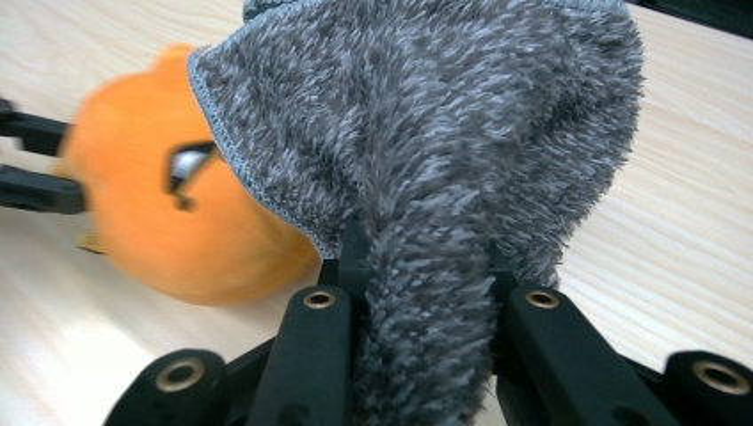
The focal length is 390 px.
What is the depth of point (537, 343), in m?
0.061
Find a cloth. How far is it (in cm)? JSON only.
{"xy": [444, 149], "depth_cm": 7.4}
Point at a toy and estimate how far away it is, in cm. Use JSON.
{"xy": [162, 213], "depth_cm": 16.3}
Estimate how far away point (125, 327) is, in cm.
22.7
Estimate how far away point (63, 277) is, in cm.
24.3
